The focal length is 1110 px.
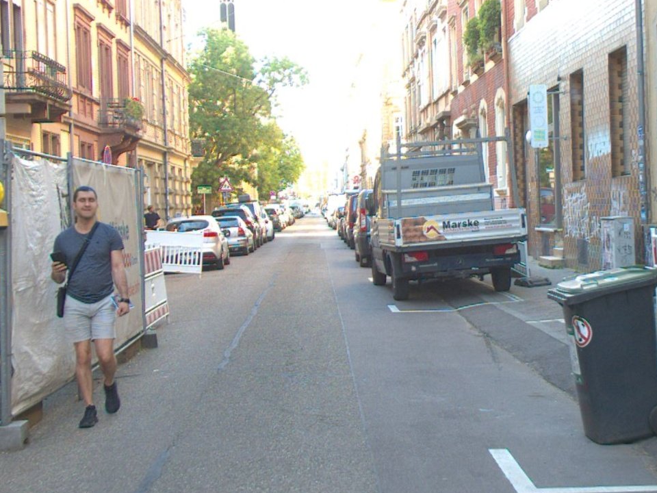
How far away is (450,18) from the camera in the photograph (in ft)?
127

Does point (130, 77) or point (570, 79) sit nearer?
point (570, 79)

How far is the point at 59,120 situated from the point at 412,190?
40.9 feet

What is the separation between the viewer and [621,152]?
18.3 meters

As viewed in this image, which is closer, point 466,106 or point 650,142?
point 650,142

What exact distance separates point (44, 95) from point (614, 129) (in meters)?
13.4

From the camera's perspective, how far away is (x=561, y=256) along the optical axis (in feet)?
72.9

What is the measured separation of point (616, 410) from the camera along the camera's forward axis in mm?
7060

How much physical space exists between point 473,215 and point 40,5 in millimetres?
16679

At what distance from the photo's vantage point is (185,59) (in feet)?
203

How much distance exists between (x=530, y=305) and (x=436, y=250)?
250 cm

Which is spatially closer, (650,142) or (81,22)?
(650,142)

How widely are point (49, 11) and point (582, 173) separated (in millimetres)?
16236

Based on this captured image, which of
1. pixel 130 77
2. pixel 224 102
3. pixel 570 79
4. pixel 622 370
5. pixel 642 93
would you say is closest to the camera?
pixel 622 370

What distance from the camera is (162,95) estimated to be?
51.8m

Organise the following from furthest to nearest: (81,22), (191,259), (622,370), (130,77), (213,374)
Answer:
(130,77) > (81,22) > (191,259) > (213,374) > (622,370)

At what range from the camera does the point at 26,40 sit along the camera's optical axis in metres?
27.8

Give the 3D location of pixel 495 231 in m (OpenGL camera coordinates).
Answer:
(2.59, 0.23, -17.04)

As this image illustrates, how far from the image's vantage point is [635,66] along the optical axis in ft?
55.1

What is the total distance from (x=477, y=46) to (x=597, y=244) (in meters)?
14.1

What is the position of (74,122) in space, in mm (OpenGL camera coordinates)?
(-7205, 3381, -32360)

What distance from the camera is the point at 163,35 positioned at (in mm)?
51904

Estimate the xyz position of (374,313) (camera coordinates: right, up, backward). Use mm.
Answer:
(656, -905, -15654)
